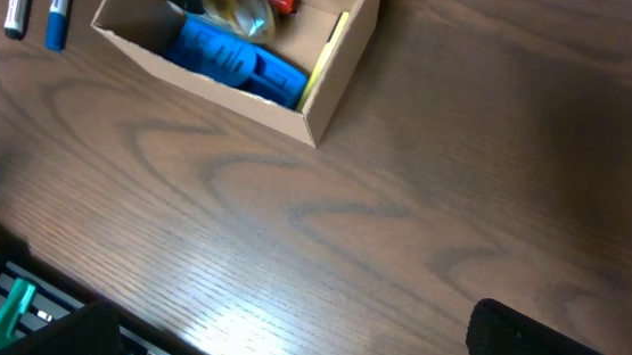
Query: Which way is the blue marker @ 57,46 from the fingertips, left or right, and how far in cm?
Result: left by 25.5
Query: Which way is the box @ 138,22 from the fingertips, left or right, and how far in cm?
Result: left by 14.0
Query: How far forward must the end effector still travel before its fingertips draw level with the box in cm?
Result: 29.5
Query: What distance along the pointing axis separates the jaws from the blue marker @ 57,46 in cm?
Result: 35.3
Query: Up or down, going by the wrist camera, to point the end effector at the box?
Result: up
